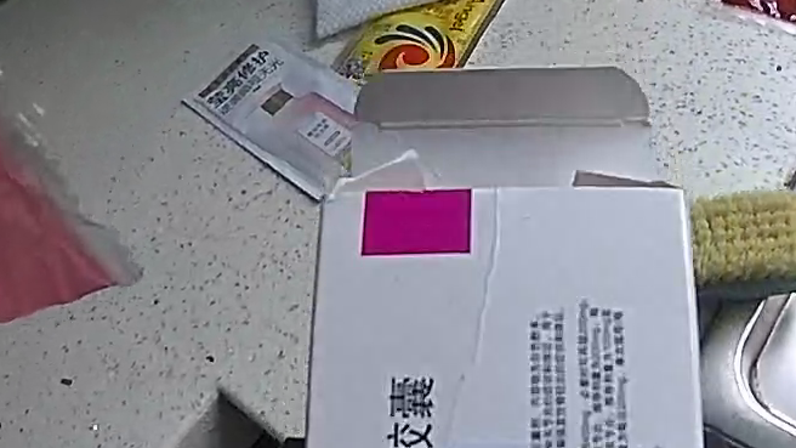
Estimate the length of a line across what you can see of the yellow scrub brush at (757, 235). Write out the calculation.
Actual span ≈ 3.9 cm
Endpoints: (755, 191), (761, 298)
Apparent span = sqrt((761 - 755)^2 + (298 - 191)^2) = 107 px
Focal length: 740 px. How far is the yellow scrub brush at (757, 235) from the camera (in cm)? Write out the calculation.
Depth = focal length * actual span / apparent span = 740 * 3.9 / 107 = 27.0 cm
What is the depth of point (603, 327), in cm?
11.0
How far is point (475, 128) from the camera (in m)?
0.148
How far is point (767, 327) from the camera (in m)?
0.263
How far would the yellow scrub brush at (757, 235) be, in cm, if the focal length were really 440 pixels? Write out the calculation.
Depth = focal length * actual span / apparent span = 440 * 3.9 / 107 = 16.0 cm
